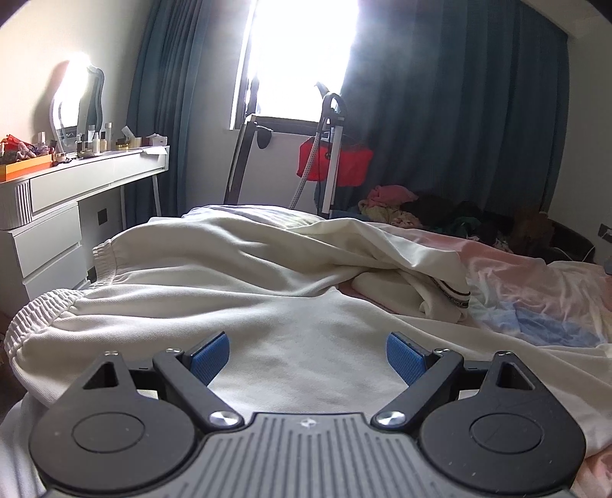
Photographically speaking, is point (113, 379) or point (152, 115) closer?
point (113, 379)

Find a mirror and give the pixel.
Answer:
(82, 100)

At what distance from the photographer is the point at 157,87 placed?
1654 millimetres

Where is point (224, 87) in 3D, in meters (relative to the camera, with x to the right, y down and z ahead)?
(-0.611, -1.289, 1.716)

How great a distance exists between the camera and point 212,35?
1548mm

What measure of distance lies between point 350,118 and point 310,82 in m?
0.423

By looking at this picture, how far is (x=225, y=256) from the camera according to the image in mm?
407

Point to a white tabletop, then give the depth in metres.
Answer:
[78, 162], 0.807 metres

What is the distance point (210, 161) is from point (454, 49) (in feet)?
6.256

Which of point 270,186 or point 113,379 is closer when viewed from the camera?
point 113,379

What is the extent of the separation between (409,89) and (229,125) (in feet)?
4.128

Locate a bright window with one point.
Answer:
[302, 58]

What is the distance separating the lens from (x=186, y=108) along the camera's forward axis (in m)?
1.736

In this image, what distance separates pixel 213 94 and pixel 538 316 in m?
2.229

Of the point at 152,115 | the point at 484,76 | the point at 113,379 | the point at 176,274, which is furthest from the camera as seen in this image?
the point at 152,115

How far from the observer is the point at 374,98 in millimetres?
1564

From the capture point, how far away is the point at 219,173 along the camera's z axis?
1.910 metres

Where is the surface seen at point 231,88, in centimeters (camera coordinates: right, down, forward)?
(-55.6, -126.5, 171.6)

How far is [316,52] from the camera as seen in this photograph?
5.276ft

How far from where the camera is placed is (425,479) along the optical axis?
3.9 cm

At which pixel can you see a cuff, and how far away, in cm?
(453, 295), 43.1 cm
